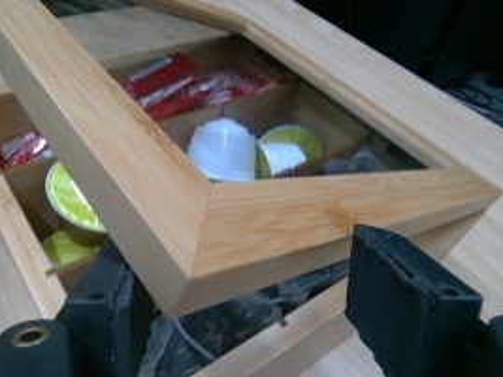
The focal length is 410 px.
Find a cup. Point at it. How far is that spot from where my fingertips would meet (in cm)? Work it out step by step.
Where the fingertips would meet: pixel (248, 257), depth ≈ 11.2 cm
Cup: pixel (221, 153), depth ≈ 24.0 cm
Forward = object depth − fingertip depth = 24.0 − 11.2 = 12.8 cm
Right of the fingertips ≈ -0.5 cm
Down from the fingertips ≈ -5.2 cm
Straight-line distance = √(forward² + right² + down²) = √(12.8² + (-0.5)² + (-5.2)²) = 13.8 cm
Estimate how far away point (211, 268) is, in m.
0.080
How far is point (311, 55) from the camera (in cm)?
47.7
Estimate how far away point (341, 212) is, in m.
0.129
